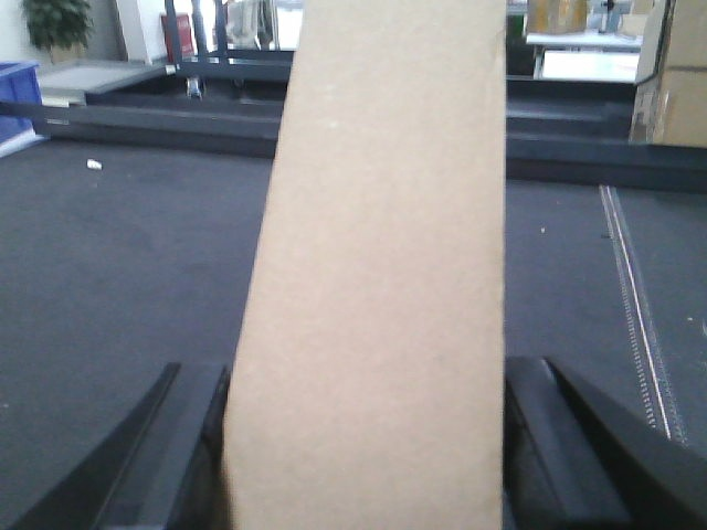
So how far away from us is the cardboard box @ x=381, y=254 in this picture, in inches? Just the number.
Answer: 3.5
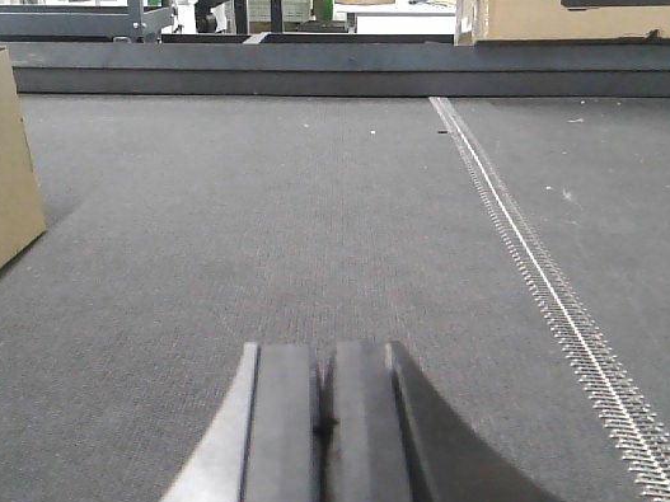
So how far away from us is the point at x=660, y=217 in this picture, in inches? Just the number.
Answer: 21.9
